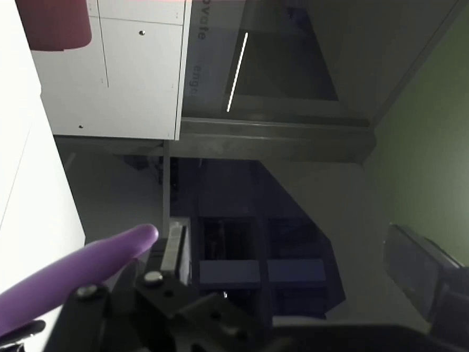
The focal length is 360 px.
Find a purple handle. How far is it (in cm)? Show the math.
Position in the image: (86, 267)
Endpoints: (32, 274), (52, 309)
Size in pixels = √((52 - 32)² + (309 - 274)²) = 40 px
True size ≈ 2.3 cm
Depth = focal length × true size / size in pixels = 360 × 2.3 / 40 = 20.7 cm
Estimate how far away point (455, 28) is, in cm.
223.8
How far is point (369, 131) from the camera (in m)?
3.117
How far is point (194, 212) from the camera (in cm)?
390.5
